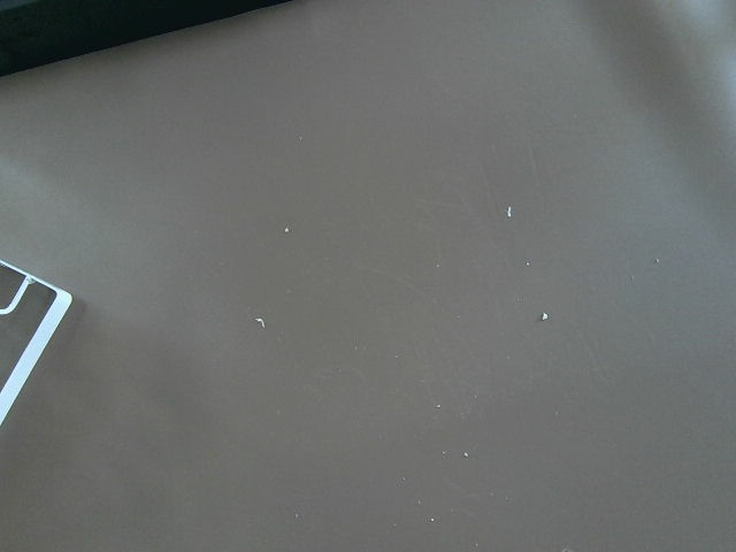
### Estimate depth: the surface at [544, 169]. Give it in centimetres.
~35.3 centimetres

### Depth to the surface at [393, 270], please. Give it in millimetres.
~343 millimetres

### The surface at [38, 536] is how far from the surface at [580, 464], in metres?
~0.322 metres

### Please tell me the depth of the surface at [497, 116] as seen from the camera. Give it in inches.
~14.3 inches

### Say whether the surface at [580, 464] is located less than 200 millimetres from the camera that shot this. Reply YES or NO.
NO

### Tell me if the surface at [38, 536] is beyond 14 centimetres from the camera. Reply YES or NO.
YES

